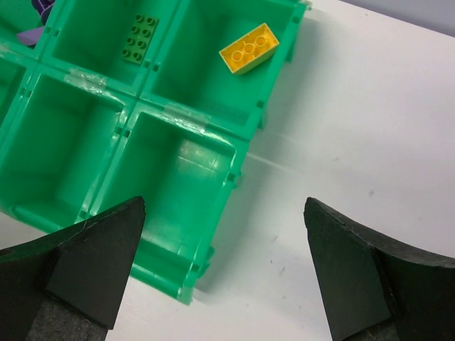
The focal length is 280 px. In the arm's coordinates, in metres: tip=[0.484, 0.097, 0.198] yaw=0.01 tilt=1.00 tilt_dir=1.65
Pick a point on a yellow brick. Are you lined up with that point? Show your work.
Yellow brick: at (248, 49)
Spot straight below the gripper: (249, 203)
Offset right in the image ≈ 0.002 m
Offset up in the image ≈ 0.181 m
Image right, in the arm's axes = (cos(yaw), sin(yaw)) = (cos(0.01), sin(0.01)) = (1.000, 0.010)
Image up, in the arm's axes = (-sin(yaw), cos(yaw)) = (-0.010, 1.000)
Move = offset right · image right + offset up · image up = 0.002 · (1.000, 0.010) + 0.181 · (-0.010, 1.000) = (0.000, 0.181) m
Target = tip + move = (0.484, 0.097) + (0.000, 0.181) = (0.484, 0.278) m
Distance to move = √(0.000² + 0.181²) = 0.181 m
Lined up (within 0.02 m)? 0.181 ≥ 0.02, so no
